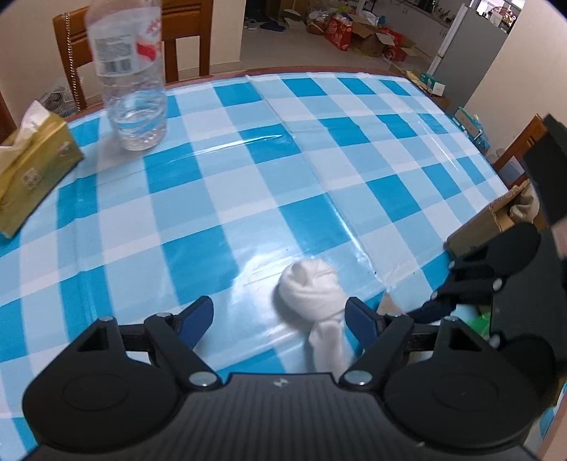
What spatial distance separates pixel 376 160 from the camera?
0.973 feet

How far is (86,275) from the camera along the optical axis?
176 millimetres

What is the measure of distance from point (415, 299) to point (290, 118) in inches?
9.83

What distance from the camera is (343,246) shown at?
23.2 cm

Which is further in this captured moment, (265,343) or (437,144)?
(437,144)

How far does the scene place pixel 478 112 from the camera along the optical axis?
1196 mm

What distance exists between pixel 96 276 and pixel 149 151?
141 mm

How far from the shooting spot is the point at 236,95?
31.3cm

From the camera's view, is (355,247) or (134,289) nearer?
(134,289)

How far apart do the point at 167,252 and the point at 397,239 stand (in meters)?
0.213

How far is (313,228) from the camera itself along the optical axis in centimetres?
23.5

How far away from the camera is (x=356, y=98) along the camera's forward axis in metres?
0.364

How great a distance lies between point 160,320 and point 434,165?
0.377 m

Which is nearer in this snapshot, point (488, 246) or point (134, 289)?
point (488, 246)

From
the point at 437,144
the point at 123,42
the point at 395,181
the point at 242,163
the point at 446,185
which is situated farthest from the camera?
the point at 437,144

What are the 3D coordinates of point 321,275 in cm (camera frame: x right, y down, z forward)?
(2.9, 2.7, 18.6)

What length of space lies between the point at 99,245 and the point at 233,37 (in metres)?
1.852

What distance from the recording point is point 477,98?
1.160 m

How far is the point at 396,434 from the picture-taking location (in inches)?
1.47

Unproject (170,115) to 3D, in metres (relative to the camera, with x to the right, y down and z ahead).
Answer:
(-0.135, -0.149, 0.277)

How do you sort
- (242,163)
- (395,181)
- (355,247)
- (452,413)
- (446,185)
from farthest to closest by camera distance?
1. (446,185)
2. (395,181)
3. (242,163)
4. (355,247)
5. (452,413)

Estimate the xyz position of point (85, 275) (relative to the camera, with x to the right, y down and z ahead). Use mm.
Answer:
(-164, 32, 176)

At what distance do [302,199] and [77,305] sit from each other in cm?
22.5
